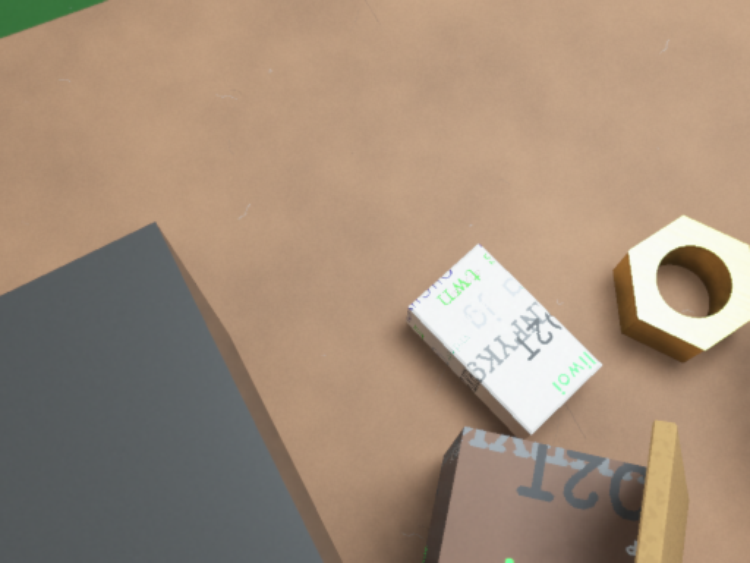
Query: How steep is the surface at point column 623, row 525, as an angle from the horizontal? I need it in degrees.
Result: 0
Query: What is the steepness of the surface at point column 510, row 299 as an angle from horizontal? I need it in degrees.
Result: 0
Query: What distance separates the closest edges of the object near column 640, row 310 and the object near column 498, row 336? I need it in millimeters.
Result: 19
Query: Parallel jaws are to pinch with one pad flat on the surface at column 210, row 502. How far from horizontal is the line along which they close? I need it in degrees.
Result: 90
